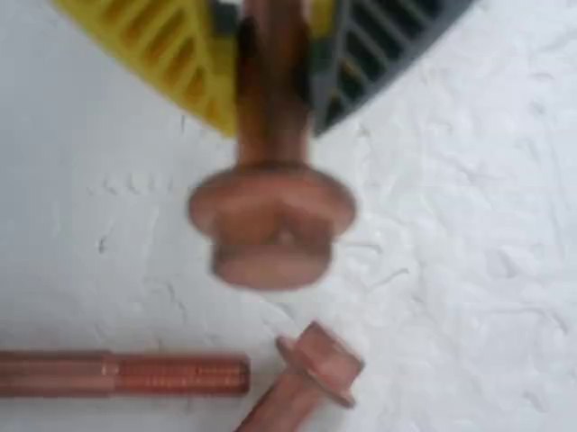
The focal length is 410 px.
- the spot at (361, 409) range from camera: 0.208 m
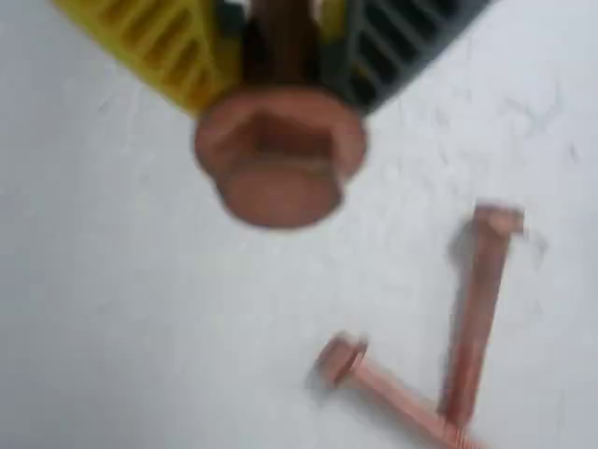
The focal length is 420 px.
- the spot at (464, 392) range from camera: 0.269 m
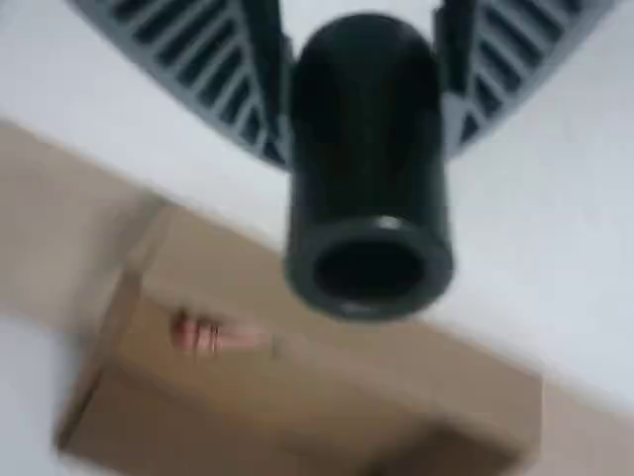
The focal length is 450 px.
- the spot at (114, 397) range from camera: 0.279 m
